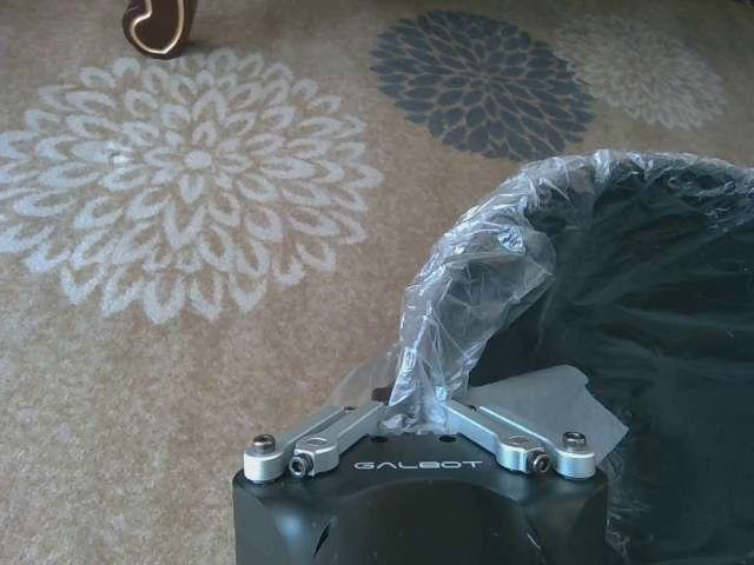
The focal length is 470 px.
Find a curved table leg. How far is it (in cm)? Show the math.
Pixel: (156, 24)
Edge pixels: (124, 29), (190, 29)
Size in the image = 190 - 124 = 66 px
True size ≈ 8.7 cm
Depth = focal length × true size / size in the image = 470 × 8.7 / 66 = 62.0 cm
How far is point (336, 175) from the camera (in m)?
0.598
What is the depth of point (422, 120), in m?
0.679
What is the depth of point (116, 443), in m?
0.401
